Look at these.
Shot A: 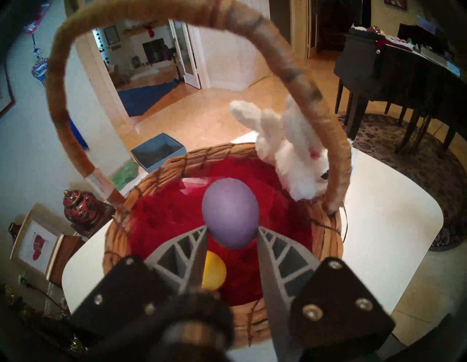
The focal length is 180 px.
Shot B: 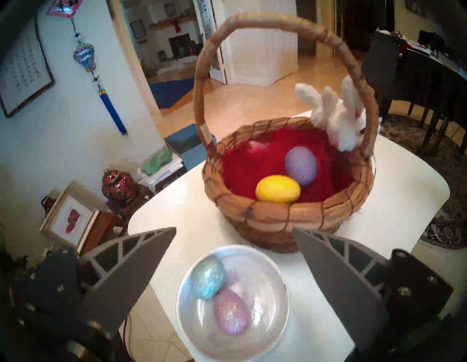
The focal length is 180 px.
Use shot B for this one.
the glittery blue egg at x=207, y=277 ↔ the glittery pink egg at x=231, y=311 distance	0.048 m.
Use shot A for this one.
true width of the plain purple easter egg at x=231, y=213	0.041 m.
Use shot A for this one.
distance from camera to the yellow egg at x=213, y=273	0.130 m.
